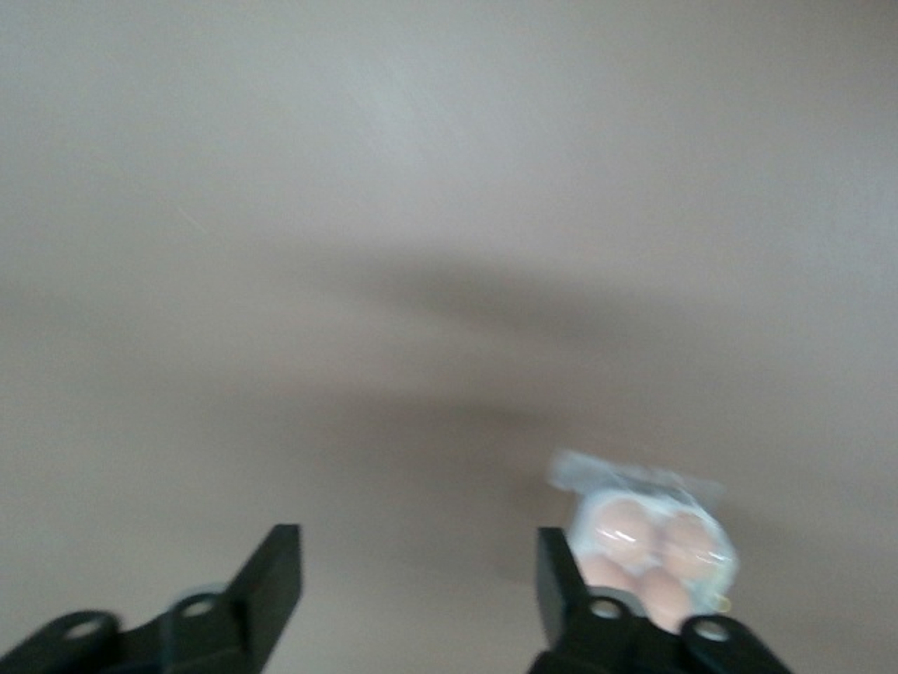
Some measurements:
Sideways, where's the box at (x=653, y=541) compared to the fingertips?
Best guess: 6.2 in right.
Estimate the camera's range to the box at (x=653, y=541).
Maybe 15.7 in.
